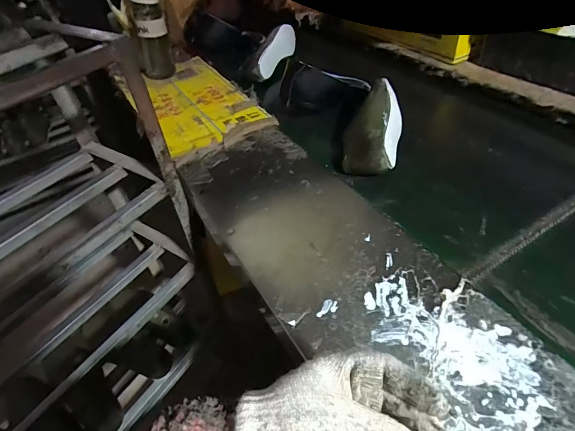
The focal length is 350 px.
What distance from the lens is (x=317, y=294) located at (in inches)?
16.68

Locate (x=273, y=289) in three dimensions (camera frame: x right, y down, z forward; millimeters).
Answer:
(-18, 91, 431)

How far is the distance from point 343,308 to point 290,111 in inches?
19.27

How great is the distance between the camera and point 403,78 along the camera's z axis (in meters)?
0.967

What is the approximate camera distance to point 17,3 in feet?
4.825

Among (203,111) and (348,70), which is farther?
(348,70)

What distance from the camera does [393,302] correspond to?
16.25 inches

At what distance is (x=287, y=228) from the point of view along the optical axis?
19.99 inches

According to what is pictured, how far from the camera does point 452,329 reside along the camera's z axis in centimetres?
38.5

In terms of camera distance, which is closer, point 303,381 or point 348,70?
point 303,381

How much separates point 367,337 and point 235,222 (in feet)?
0.812

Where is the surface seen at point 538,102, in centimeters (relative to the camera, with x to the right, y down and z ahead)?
(48.3, -21.7, 67.6)

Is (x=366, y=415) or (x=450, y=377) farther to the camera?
(x=450, y=377)

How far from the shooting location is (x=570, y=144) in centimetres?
63.2

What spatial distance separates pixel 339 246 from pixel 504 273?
0.705 feet

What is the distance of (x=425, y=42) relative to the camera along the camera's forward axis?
868 mm

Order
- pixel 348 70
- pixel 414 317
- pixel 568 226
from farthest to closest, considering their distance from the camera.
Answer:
pixel 348 70 > pixel 568 226 > pixel 414 317

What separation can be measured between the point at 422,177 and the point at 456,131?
1.033 feet

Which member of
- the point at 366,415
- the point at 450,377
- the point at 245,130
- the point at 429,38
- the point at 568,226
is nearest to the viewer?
the point at 366,415

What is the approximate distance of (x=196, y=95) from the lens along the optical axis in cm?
82.4

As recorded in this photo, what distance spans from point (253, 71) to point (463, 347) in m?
0.759

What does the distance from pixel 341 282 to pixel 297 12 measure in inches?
36.62

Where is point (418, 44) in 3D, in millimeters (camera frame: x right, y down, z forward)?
(329, -431, 887)
